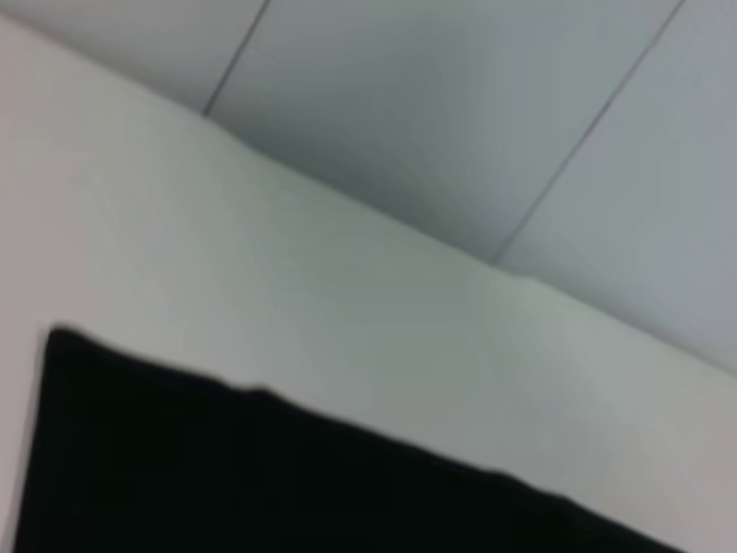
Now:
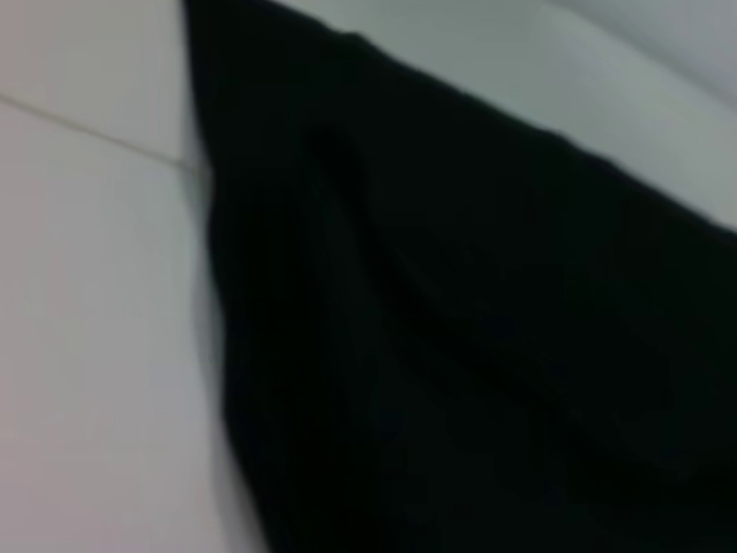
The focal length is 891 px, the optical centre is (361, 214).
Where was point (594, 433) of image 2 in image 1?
out of view
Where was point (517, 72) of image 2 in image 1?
[461, 381]
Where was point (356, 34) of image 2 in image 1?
[263, 389]
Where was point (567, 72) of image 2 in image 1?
[521, 365]
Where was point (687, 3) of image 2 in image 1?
[651, 261]
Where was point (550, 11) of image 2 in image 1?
[505, 282]
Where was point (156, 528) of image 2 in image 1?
out of view
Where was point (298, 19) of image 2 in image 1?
[186, 385]
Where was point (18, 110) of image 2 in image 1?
out of view
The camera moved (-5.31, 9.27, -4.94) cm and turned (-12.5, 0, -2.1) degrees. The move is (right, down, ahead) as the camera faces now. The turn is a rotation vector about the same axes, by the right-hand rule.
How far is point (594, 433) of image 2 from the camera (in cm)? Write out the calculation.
Match in image 1: out of view, so can't triangulate
Depth by eye ≈ 35.8 cm
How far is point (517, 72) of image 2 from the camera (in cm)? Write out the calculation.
Match in image 1: (461, 381)
Lens distortion: small
Corrected for the turn = (461, 381) rotated by (12.5, 0, 2.1) degrees = (457, 188)
Disparity in y = 188 − 72 = 116 px
Pixels from centre = 188 − 214 = -26 px
Depth = (focal length × move down − pixels from centre × move ahead) / disparity = (891 × 9.27 − (-26) × (-4.94)) / 116 = (8259.57 − 128.44) / 116 = 8131.13 / 116 = 70.1 cm
